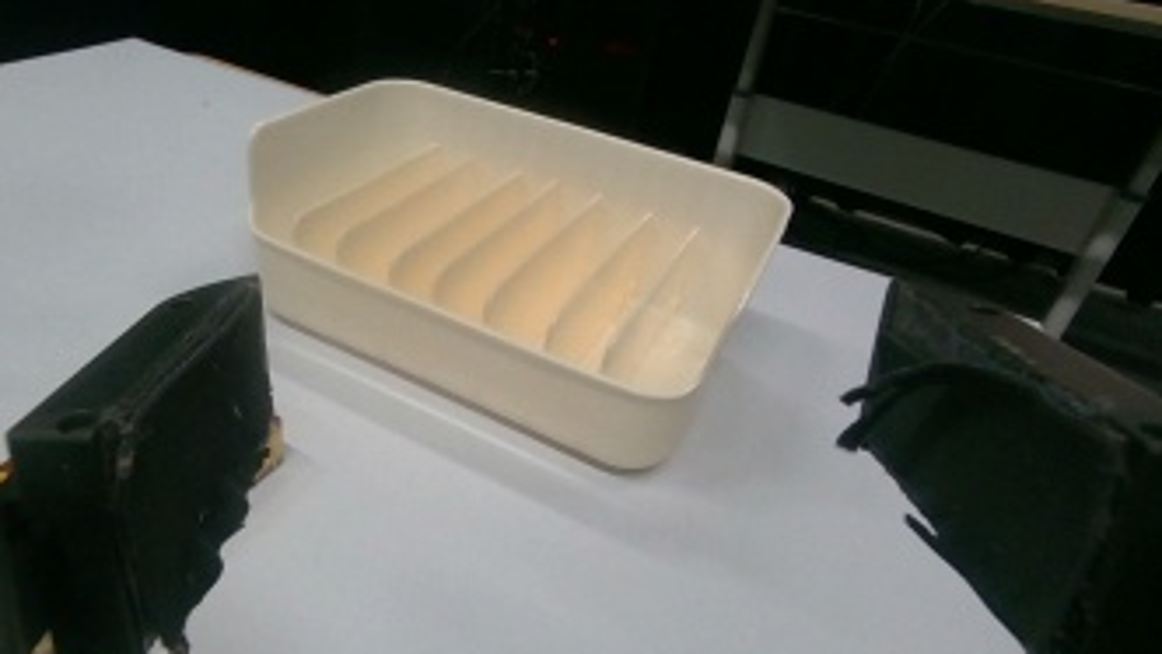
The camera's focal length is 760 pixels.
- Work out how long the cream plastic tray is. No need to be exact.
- About 25 cm.
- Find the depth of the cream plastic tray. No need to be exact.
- About 32 cm.
